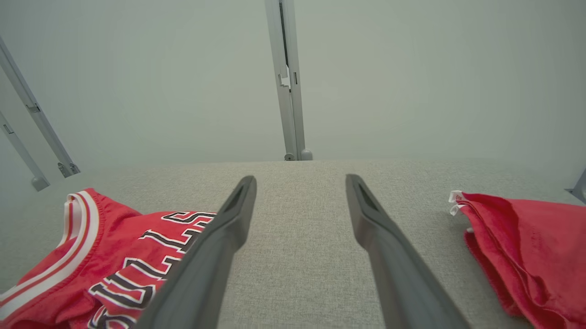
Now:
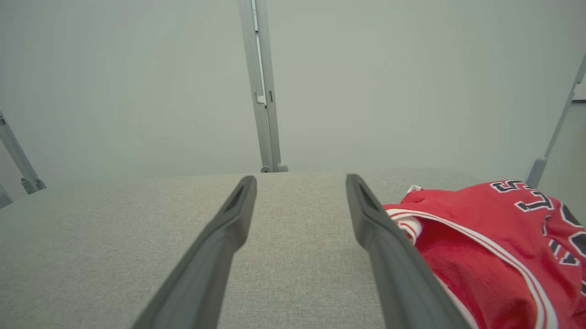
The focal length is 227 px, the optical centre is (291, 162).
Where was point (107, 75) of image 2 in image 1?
[131, 60]
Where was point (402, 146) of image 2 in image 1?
[440, 133]
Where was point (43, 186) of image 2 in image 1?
[77, 170]
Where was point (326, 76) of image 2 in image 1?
[357, 54]
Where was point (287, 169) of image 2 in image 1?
[312, 156]
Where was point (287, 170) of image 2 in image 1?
[311, 157]
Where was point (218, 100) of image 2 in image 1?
[240, 83]
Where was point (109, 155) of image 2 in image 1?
[136, 141]
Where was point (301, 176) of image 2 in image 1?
[329, 165]
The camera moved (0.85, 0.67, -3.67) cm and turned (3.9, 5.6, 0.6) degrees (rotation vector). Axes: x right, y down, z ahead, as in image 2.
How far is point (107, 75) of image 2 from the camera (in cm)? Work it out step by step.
Match in image 1: (131, 60)
Lens distortion: small
Without the rotation = (131, 60) rotated by (-3.9, -5.6, -0.6) degrees = (100, 73)
Parallax in x = 100 - 107 = -7 px, too small to triangulate
Depth ≈ 71.9 cm
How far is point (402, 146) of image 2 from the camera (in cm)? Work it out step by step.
Match in image 1: (440, 133)
Lens distortion: small
Without the rotation = (440, 133) rotated by (-3.9, -5.6, -0.6) degrees = (409, 148)
Parallax in x = 409 - 402 = 7 px, too small to triangulate
Depth ≈ 77.3 cm
